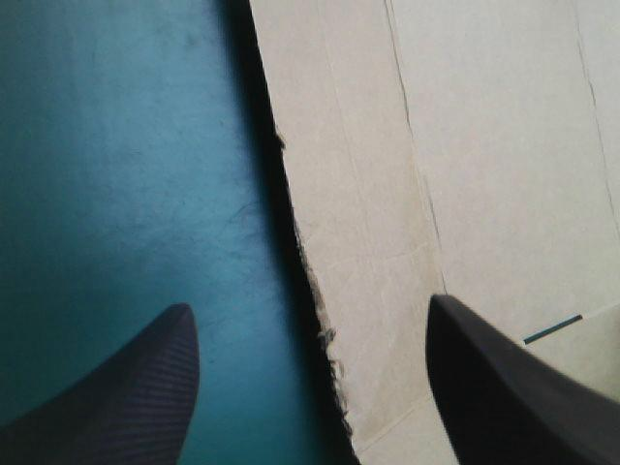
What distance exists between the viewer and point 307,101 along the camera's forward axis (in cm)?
27.1

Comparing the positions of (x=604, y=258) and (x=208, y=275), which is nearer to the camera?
(x=208, y=275)

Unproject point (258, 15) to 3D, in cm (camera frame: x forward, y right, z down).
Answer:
(26.3, -2.6, -10.5)

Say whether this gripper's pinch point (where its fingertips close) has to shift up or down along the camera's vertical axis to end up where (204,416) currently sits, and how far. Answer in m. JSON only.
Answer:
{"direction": "down", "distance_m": 0.069}

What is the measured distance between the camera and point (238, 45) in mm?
259

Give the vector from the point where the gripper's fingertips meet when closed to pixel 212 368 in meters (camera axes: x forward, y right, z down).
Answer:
(0.117, -0.048, 0.047)

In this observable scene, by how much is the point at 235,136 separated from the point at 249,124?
10mm

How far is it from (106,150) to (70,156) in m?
0.015

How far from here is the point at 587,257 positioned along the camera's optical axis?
0.353 m

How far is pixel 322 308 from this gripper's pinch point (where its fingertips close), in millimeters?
141

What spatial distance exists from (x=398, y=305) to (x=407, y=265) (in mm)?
24

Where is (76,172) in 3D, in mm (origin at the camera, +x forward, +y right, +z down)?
(222, -105, -16)

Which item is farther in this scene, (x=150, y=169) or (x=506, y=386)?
(x=150, y=169)

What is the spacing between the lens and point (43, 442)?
64mm

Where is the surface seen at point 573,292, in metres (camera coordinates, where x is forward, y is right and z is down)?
(0.344, 0.190, 0.059)

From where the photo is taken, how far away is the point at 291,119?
26.5cm

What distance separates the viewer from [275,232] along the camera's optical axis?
25.7cm

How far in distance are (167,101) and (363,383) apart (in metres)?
0.185

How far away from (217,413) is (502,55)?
0.951ft

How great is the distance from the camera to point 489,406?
0.276 feet

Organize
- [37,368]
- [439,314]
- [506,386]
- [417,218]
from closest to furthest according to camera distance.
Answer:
[506,386], [439,314], [37,368], [417,218]

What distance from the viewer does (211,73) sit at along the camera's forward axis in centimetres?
25.2

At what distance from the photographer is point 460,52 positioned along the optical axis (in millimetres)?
319

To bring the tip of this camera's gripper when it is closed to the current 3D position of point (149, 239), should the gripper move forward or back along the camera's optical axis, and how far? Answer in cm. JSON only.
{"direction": "forward", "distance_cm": 11.1}

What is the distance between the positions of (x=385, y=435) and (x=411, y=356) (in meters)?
0.046

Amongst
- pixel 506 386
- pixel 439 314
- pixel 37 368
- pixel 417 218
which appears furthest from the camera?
pixel 417 218
